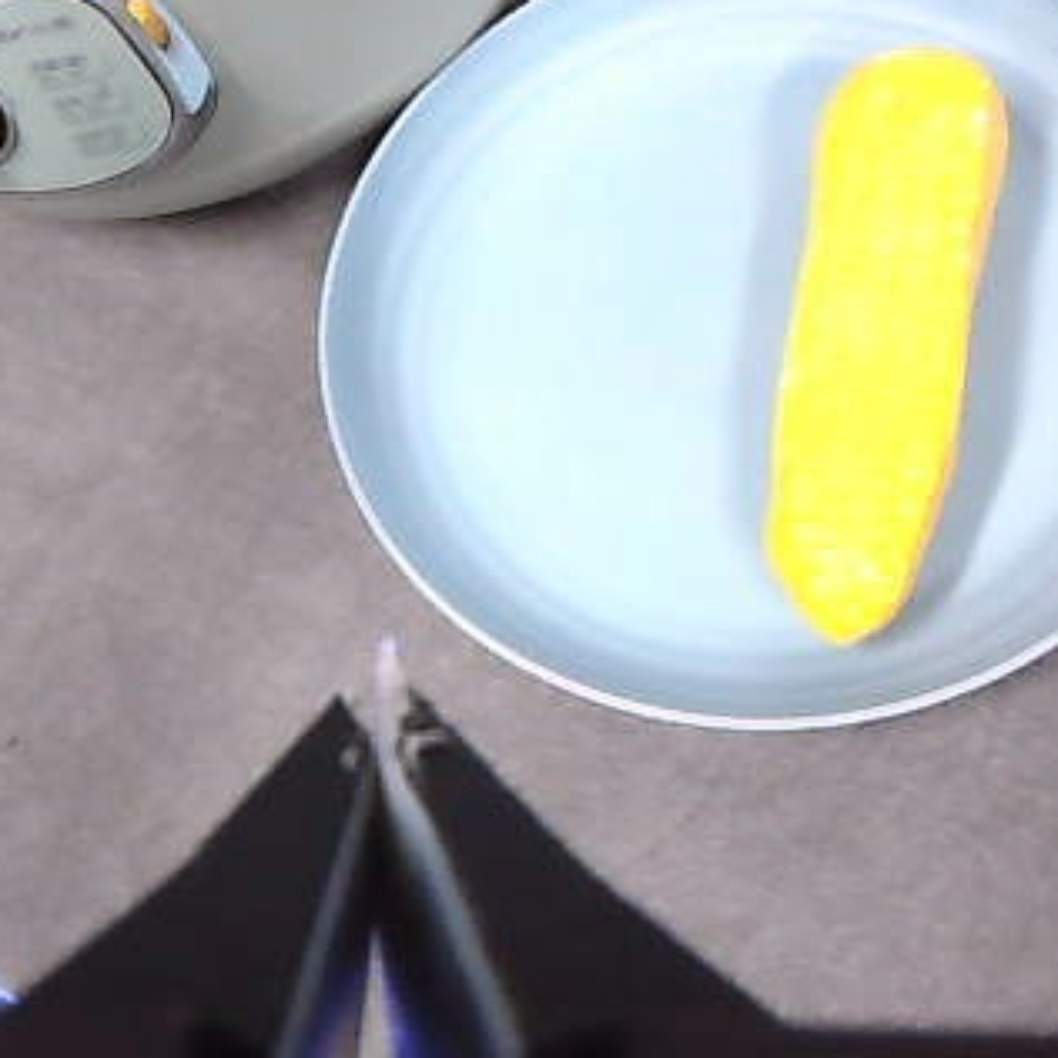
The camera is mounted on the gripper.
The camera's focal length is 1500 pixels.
> Which half of the picture (right or left) would you mask so that the corn disappears?
Right
> Cropping away the half of the image with the corn, which half would be kept, right or left?
Left
